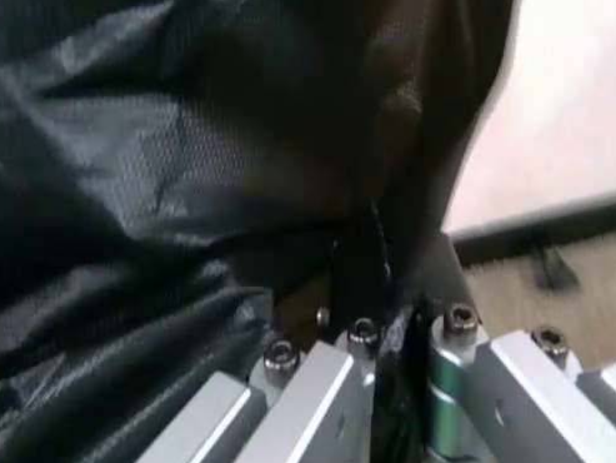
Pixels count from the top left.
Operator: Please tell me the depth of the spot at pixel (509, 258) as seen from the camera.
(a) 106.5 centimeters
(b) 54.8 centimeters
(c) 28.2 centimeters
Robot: b
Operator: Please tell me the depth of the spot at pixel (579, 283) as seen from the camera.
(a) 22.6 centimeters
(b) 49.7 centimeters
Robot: b
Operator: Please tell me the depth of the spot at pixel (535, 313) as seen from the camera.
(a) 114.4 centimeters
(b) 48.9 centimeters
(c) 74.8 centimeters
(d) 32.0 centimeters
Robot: b
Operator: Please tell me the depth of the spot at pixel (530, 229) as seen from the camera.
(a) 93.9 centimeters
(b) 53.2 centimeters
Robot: b
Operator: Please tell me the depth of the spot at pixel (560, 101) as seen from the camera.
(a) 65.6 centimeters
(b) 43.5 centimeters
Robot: b
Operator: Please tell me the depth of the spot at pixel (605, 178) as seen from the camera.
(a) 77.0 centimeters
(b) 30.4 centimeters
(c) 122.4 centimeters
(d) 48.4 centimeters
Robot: d
